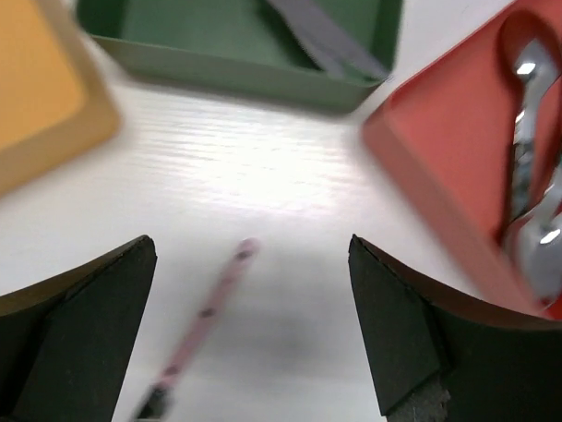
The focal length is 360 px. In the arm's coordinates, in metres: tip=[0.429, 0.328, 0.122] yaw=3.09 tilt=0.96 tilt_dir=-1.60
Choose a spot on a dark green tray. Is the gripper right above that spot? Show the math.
Dark green tray: pixel (202, 31)
Going straight down, the gripper lands at: (261, 240)
Offset right in the image ≈ -0.045 m
Offset up in the image ≈ 0.150 m
Image right, in the arm's axes = (cos(yaw), sin(yaw)) = (cos(3.09), sin(3.09)) = (-0.999, 0.052)
Image up, in the arm's axes = (-sin(yaw), cos(yaw)) = (-0.052, -0.999)
Move = offset right × image right + offset up × image up = -0.045 × (-0.999, 0.052) + 0.150 × (-0.052, -0.999) = (0.037, -0.152) m
Target = tip + move = (0.429, 0.328) + (0.037, -0.152) = (0.466, 0.176) m
Distance to move = √(0.037² + (-0.152)²) = 0.156 m
Lined up (within 0.02 m)? 0.156 ≥ 0.02, so no
